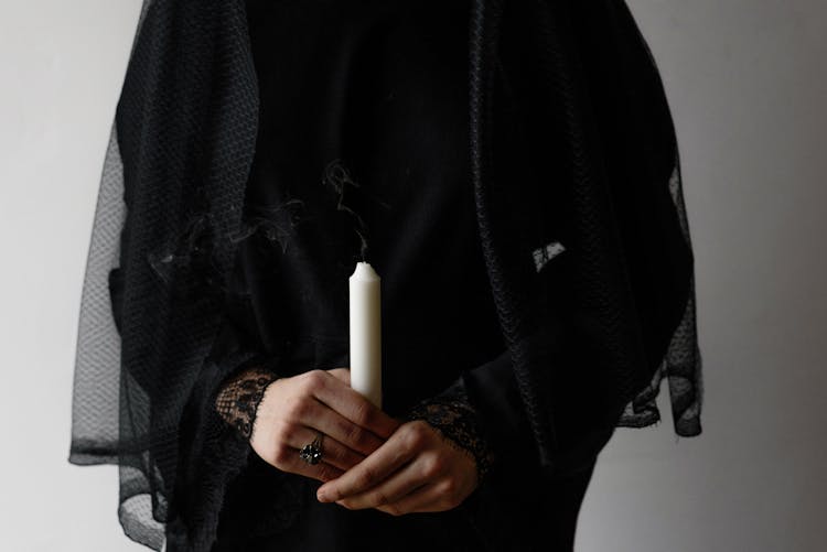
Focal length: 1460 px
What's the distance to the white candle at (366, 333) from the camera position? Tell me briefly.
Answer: About 107.8 cm.
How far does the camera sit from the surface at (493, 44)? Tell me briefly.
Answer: I'd say 116.4 cm.
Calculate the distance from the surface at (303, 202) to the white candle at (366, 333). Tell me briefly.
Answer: 20.6 cm or so.
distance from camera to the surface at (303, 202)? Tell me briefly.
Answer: I'd estimate 124.4 cm.
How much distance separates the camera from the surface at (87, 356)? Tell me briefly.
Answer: Maybe 126.8 cm.
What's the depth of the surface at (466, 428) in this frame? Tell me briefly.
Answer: Roughly 117.8 cm.
